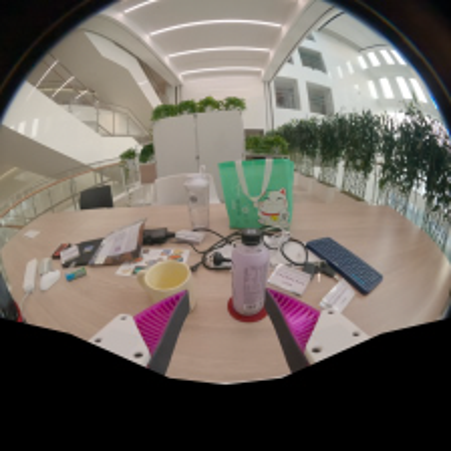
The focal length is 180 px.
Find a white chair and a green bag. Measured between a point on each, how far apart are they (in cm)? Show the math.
White chair: at (180, 192), depth ≈ 107.3 cm
Green bag: at (256, 194), depth ≈ 59.6 cm
Difference in the image plane ≈ 40.9 cm
Depth difference = 107.3 - 59.6 = 47.7 cm
Total distance = sqrt(difference in the image plane^2 + depth difference^2) = sqrt(40.9^2 + 47.7^2) = 62.8 cm
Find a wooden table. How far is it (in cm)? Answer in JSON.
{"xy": [222, 347], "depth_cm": 24.9}
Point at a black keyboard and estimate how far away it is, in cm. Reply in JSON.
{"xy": [345, 264], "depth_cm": 40.2}
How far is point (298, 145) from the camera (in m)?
3.843
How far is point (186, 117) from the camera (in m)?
2.533
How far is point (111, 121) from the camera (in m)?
3.751
